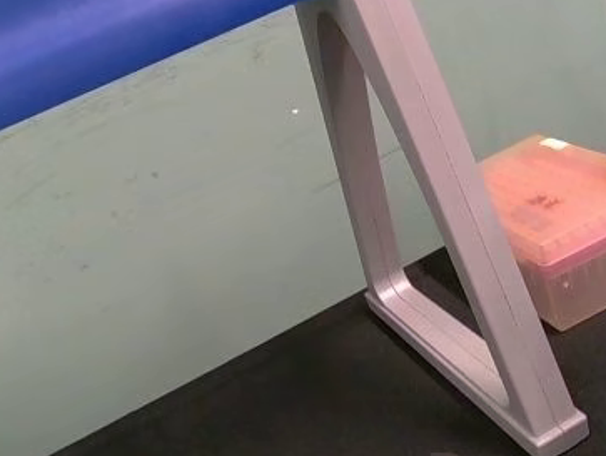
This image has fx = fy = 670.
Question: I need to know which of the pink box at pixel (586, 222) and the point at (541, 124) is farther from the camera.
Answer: point at (541, 124)

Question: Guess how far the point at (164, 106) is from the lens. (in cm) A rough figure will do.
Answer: 62

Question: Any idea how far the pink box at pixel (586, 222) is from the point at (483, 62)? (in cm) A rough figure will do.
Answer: 47

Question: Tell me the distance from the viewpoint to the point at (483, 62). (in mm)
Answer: 734

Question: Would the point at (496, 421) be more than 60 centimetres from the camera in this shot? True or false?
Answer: False.

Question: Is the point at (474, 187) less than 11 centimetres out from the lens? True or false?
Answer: False.

